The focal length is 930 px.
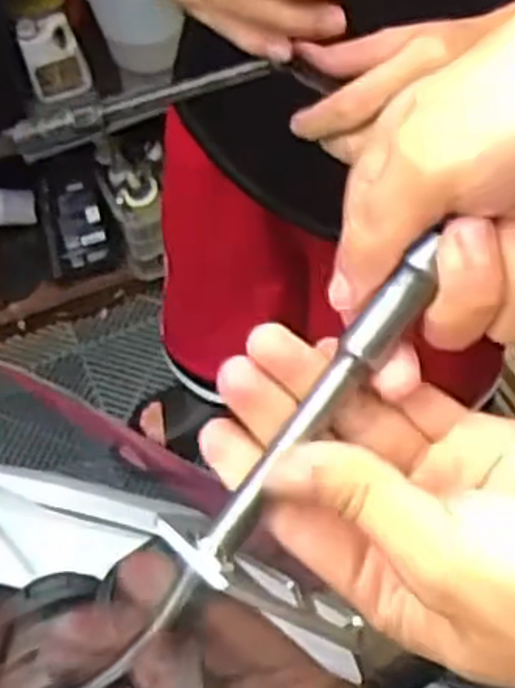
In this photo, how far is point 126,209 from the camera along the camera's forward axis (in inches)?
62.43

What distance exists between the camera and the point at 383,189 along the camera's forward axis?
277 millimetres

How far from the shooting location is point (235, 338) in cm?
101.1

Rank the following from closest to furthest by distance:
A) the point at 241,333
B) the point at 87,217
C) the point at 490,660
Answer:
the point at 490,660, the point at 241,333, the point at 87,217

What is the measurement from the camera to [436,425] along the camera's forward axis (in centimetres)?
31.3

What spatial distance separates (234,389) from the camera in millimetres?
298

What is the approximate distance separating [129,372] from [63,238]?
0.269 m

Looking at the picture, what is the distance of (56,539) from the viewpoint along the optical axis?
0.433 metres

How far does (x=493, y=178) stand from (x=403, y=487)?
0.095m

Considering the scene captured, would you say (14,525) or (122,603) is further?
(14,525)

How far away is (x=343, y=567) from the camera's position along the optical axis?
0.989 feet

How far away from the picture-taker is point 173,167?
38.54 inches

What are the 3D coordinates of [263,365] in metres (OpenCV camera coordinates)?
(0.002, 0.006, 0.302)

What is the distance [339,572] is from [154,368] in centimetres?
142.2

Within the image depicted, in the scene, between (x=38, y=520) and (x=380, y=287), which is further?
(x=38, y=520)

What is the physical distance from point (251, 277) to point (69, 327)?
2.636 feet

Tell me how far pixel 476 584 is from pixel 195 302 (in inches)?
31.21

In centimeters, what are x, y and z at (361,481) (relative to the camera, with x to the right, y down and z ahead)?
(3.1, 4.0, 28.0)

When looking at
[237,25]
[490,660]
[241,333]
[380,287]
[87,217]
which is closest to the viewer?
[490,660]

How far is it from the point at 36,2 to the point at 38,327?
0.567 meters

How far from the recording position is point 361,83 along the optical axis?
42.1cm

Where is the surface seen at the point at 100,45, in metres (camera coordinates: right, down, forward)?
(-0.259, -0.491, 1.491)

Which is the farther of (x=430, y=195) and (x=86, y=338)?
(x=86, y=338)
